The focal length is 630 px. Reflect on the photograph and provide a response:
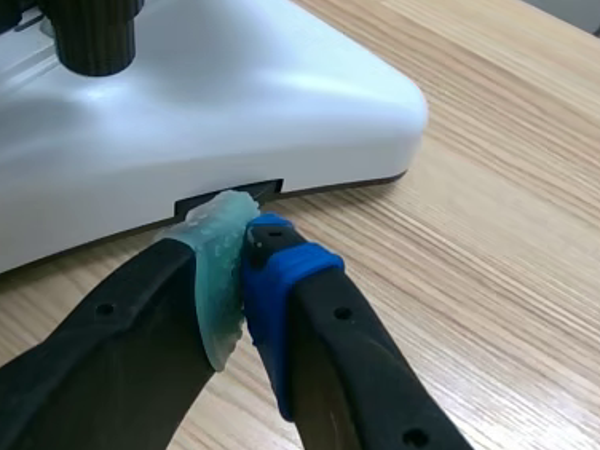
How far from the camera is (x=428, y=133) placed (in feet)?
1.00

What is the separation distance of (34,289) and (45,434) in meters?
0.17

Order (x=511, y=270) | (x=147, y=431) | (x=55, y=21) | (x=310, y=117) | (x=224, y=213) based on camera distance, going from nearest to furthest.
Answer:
(x=147, y=431)
(x=224, y=213)
(x=55, y=21)
(x=310, y=117)
(x=511, y=270)

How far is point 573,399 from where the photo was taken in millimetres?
231

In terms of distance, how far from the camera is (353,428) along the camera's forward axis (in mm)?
69

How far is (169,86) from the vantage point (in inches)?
8.46

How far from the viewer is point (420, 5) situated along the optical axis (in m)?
0.37

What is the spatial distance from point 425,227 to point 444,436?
206 millimetres

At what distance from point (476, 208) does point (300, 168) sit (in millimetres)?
88

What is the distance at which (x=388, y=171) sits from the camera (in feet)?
0.86

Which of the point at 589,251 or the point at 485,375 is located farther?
the point at 589,251

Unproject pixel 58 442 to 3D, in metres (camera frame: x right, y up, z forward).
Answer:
(-0.028, -0.025, 0.071)

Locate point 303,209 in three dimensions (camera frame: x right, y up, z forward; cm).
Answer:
(0.2, 0.6, 26.4)

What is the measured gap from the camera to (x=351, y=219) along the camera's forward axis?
26.5cm

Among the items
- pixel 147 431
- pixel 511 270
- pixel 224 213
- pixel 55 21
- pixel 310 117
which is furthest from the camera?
pixel 511 270

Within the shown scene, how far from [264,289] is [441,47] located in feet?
0.91

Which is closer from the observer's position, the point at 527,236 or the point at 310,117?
the point at 310,117

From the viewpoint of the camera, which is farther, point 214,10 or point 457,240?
point 457,240

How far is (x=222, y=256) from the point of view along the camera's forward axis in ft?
0.37

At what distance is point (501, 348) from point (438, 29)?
0.20 meters

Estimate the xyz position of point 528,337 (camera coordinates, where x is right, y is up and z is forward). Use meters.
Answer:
(0.090, -0.044, 0.244)

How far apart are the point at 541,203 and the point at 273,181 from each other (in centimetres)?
13.0

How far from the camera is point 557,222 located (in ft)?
0.93
